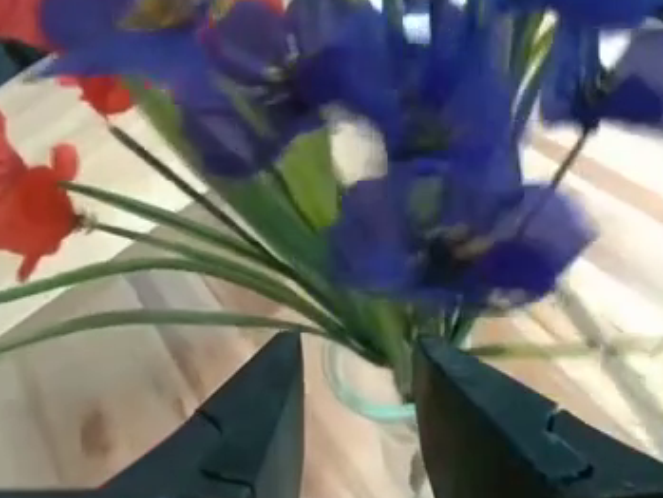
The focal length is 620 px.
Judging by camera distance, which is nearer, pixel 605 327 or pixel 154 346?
pixel 605 327

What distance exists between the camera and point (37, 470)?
371 mm

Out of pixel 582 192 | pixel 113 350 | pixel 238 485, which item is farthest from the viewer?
pixel 113 350

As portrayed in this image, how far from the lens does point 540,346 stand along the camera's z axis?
1.052ft

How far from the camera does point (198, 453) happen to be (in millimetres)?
64

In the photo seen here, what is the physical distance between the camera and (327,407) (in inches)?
13.34

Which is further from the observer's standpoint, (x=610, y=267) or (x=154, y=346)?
(x=154, y=346)

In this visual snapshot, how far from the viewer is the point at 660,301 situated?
0.317 meters

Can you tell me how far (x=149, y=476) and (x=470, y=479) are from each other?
41mm

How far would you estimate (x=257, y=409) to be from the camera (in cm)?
7.4

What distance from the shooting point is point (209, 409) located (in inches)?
2.92

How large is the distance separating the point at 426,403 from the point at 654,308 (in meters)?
0.266

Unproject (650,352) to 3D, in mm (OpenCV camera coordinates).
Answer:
(155, 50, 304)

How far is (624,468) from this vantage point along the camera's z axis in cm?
6.3

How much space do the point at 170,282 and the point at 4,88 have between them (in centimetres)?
16.0

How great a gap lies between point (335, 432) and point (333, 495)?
0.033 metres

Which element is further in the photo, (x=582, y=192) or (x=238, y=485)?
(x=582, y=192)

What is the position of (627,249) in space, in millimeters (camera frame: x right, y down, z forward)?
(161, 1, 339)

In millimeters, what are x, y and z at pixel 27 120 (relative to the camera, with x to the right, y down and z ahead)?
(-168, -71, 331)

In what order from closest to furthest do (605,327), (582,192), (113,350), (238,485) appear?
(238,485)
(605,327)
(582,192)
(113,350)

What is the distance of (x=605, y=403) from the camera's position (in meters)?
0.295

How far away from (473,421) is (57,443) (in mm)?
372

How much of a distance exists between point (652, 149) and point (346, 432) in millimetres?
246
